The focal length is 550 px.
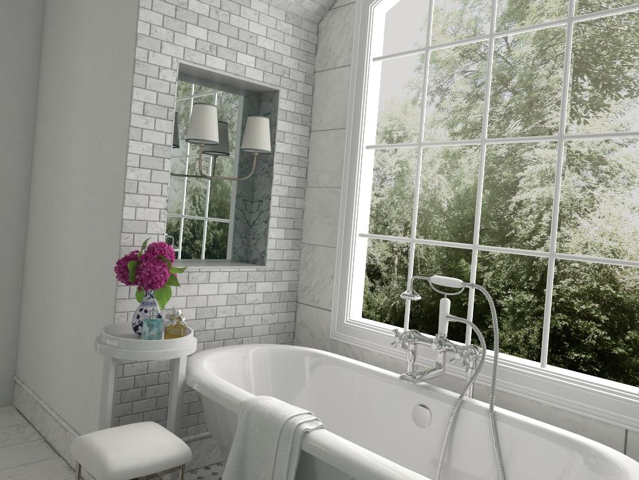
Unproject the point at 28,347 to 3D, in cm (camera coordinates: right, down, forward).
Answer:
(-197, 88, 373)

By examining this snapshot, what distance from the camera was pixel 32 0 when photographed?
12.7 feet

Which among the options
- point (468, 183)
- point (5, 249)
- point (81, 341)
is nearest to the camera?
point (81, 341)

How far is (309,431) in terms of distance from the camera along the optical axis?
74.7 inches

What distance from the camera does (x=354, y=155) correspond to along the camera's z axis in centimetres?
330

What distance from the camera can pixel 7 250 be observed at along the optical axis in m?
3.83

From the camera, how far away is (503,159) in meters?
8.13

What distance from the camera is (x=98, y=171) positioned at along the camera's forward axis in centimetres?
303

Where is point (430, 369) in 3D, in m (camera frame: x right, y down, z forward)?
(0.51, 0.70, 2.53)

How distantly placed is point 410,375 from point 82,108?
7.83ft

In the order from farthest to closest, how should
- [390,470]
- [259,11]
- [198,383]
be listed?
[259,11] → [198,383] → [390,470]

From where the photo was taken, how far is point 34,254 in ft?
12.3

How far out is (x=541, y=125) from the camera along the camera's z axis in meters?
7.74

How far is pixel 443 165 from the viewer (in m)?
8.88

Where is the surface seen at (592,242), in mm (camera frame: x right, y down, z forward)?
(3535, 330, 7160)

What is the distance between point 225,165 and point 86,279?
3.36ft

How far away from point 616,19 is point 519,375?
6.36 meters

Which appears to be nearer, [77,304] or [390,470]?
[390,470]

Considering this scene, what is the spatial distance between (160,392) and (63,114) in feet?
6.00

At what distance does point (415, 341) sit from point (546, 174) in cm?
577

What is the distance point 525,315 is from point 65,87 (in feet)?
21.6

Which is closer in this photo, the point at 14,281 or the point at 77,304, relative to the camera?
the point at 77,304

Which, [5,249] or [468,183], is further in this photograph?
[468,183]
